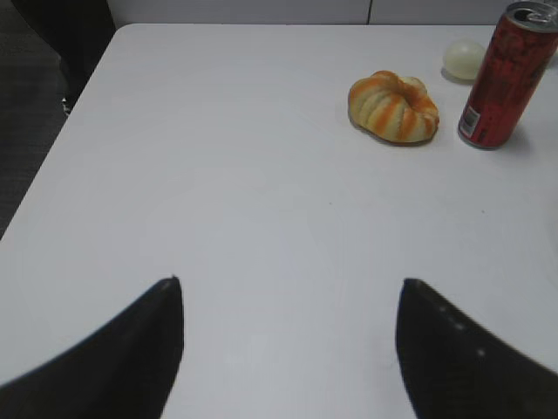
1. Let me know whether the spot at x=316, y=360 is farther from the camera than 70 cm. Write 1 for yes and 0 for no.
0
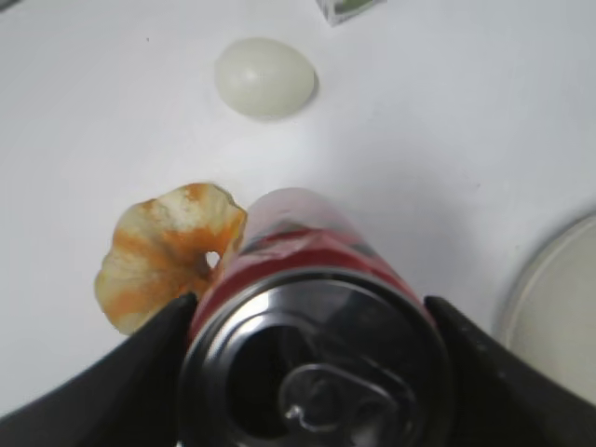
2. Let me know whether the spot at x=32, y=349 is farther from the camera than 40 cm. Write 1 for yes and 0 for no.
0
